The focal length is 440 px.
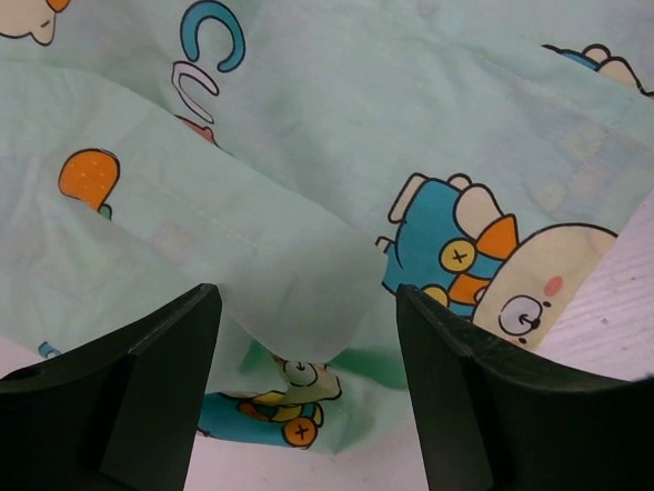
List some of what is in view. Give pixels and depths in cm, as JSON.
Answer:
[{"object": "placemat", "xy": [285, 173], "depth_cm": 19.4}]

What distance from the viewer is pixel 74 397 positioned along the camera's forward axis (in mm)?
65

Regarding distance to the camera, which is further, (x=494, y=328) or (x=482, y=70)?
(x=494, y=328)

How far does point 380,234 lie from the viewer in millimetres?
189

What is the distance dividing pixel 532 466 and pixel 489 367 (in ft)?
0.063

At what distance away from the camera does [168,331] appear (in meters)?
0.102

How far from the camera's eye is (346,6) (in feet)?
0.571

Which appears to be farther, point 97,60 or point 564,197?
point 97,60

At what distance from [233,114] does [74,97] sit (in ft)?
0.266

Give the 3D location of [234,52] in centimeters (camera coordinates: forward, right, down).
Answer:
(18.8, -4.0, -8.4)

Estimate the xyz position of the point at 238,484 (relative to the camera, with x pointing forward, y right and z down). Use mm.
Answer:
(241, -50, 134)

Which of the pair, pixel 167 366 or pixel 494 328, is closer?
pixel 167 366

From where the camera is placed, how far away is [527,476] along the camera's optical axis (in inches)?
2.41

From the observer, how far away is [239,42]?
0.612 ft

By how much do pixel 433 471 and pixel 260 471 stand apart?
161 millimetres

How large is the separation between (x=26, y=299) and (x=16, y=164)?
7.7 centimetres

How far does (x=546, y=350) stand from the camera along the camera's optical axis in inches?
7.38

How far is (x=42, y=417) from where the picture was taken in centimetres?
5.7
